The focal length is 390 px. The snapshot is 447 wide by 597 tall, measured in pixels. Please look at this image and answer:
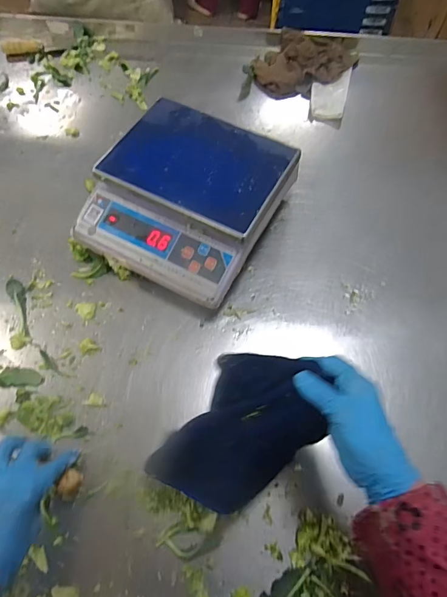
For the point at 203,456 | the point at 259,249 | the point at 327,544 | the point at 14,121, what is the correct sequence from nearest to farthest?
the point at 203,456 < the point at 327,544 < the point at 259,249 < the point at 14,121

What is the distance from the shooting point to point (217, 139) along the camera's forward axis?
659 millimetres

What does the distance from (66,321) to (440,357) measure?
0.581 m

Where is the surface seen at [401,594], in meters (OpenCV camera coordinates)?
(0.152, 0.253, 0.336)

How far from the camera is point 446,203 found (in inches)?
28.98

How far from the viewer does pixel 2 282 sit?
2.155 ft

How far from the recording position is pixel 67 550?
0.484 metres

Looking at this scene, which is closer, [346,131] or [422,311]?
[422,311]

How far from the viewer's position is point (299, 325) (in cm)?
62.3

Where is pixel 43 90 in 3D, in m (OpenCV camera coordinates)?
(-0.409, -0.473, 0.891)

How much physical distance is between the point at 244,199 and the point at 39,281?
36.7cm

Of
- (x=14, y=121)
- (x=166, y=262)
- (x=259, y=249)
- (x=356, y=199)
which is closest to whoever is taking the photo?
(x=166, y=262)

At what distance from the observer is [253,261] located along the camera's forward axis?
0.681m

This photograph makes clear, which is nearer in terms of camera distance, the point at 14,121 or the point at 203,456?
the point at 203,456

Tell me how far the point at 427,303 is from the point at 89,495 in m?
0.572

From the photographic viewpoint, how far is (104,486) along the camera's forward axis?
1.675ft

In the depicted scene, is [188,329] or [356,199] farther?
[356,199]

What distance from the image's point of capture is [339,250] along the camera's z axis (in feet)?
2.307

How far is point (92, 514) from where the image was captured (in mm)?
499

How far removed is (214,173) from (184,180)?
0.049 metres

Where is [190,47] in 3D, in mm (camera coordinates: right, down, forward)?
(-81, -617, 965)

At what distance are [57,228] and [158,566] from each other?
0.553m

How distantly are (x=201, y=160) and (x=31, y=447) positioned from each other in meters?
0.475
